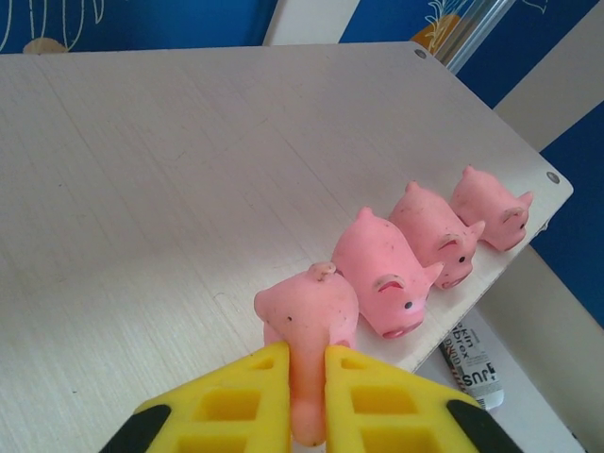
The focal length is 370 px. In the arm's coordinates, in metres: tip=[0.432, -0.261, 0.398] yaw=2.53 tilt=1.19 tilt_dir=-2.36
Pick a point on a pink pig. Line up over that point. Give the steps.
Pink pig: pixel (437, 236)
Spot straight below the gripper: (308, 364)
Gap right in the image ≈ 0.064 m
Gap up in the image ≈ 0.065 m
Image right, in the arm's axes = (cos(yaw), sin(yaw)) = (cos(2.53), sin(2.53)) = (-0.819, 0.574)
Image up, in the arm's axes = (-sin(yaw), cos(yaw)) = (-0.574, -0.819)
Move = gap right × image right + gap up × image up = 0.064 × (-0.819, 0.574) + 0.065 × (-0.574, -0.819) = (-0.090, -0.016) m
New position = tip + move = (0.432, -0.261) + (-0.090, -0.016) = (0.342, -0.277) m
Length of the move = √((-0.090)² + (-0.016)²) = 0.091 m
Lined up before moving (within 0.02 m)? 0.091 ≥ 0.02, so no
